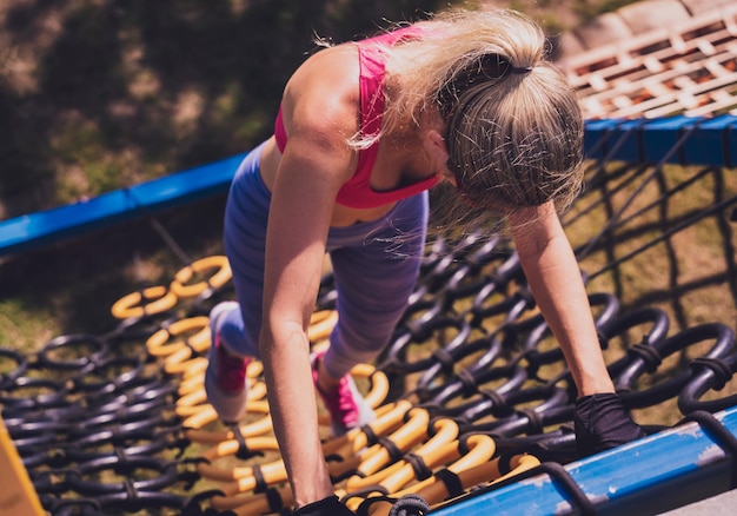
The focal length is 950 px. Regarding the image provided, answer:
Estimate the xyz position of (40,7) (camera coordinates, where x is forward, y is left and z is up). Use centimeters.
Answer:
(371, 129, 98)

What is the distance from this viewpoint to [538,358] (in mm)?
2195

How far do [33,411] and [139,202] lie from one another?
0.74m

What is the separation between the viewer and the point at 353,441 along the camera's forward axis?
215 cm

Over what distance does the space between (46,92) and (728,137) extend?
2413 millimetres

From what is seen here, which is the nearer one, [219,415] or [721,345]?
[721,345]

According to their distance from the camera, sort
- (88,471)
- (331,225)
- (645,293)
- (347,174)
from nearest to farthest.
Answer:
(347,174), (331,225), (88,471), (645,293)

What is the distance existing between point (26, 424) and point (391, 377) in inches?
37.2

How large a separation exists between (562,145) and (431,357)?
128 cm

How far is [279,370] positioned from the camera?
1.32 m

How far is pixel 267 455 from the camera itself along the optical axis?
2.47m

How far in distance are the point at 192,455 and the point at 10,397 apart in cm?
52

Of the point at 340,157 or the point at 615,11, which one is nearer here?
the point at 340,157

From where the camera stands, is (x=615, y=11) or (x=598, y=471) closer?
(x=598, y=471)

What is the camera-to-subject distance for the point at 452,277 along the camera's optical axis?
2.71m

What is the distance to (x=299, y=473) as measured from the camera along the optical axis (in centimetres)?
127

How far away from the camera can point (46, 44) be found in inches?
142

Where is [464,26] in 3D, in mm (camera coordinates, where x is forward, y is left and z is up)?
(1314, -133, 322)

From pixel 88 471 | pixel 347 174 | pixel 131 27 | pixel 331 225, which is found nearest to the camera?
pixel 347 174

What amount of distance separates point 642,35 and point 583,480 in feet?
8.56

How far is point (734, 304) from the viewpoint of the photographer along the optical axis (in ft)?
8.67

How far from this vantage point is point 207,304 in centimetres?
287

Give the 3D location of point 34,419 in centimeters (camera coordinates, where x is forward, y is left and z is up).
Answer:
(240, 85, -41)
